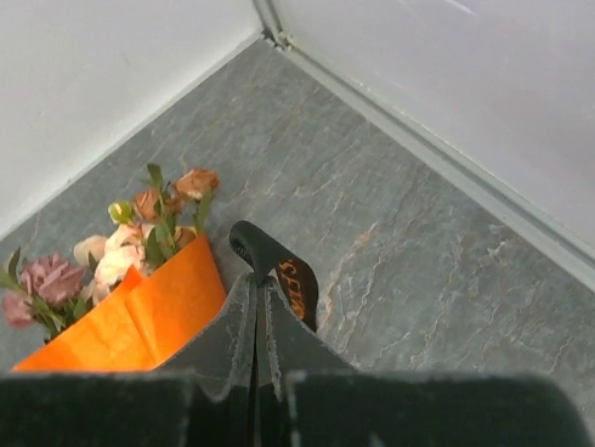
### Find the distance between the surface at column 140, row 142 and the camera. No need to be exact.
68 centimeters

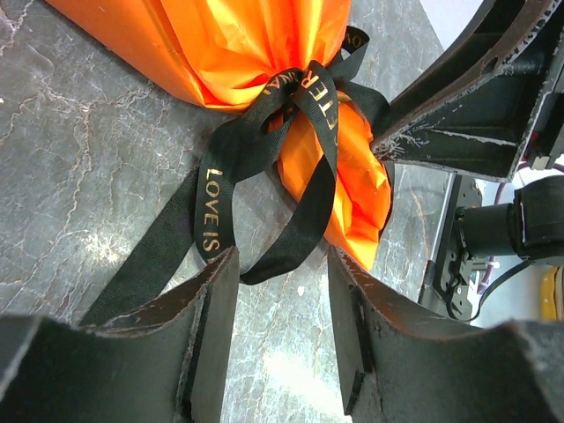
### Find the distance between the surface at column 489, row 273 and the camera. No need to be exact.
49 centimeters

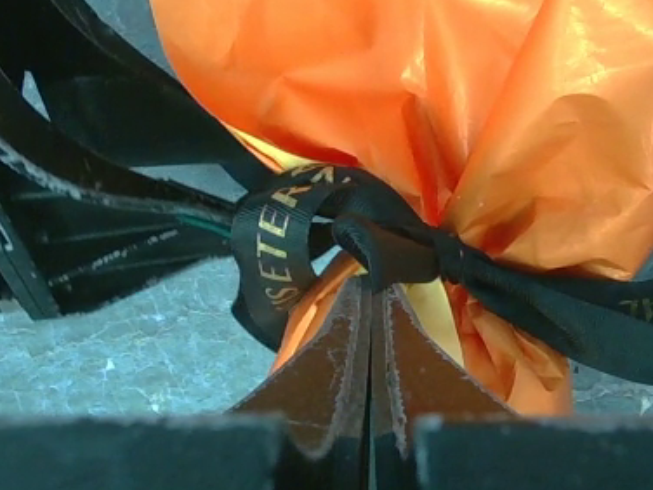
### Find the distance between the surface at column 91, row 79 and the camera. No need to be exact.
24 centimeters

